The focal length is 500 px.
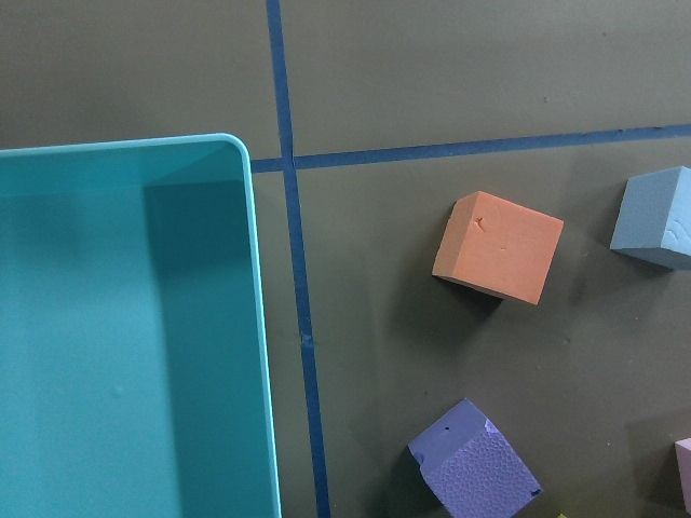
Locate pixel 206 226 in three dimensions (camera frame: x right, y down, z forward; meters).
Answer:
(-0.104, -0.027, 0.375)

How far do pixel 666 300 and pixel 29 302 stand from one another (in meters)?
0.49

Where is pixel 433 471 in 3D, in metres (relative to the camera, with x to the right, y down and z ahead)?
(0.058, 0.140, 0.335)

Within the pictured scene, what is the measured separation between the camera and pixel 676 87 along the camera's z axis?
0.41 meters

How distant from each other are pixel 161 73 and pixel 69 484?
0.31 metres

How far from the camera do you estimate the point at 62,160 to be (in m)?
0.30

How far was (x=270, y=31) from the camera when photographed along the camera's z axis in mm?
379

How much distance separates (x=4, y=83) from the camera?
36.4cm

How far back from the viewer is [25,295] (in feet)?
1.20

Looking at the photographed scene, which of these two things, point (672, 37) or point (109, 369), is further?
point (672, 37)

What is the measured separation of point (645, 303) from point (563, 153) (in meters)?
0.14

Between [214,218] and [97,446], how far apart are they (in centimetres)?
18.8

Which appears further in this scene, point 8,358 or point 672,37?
point 672,37

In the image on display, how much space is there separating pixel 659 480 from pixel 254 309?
357 millimetres

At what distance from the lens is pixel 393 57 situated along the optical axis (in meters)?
0.39

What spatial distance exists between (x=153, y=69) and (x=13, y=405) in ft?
0.88

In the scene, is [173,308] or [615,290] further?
[615,290]

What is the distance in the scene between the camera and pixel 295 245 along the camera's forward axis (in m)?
0.38

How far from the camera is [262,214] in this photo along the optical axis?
1.246 ft

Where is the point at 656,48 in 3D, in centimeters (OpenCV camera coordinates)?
(25.2, -17.4, 40.5)

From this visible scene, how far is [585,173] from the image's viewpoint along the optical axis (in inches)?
15.79
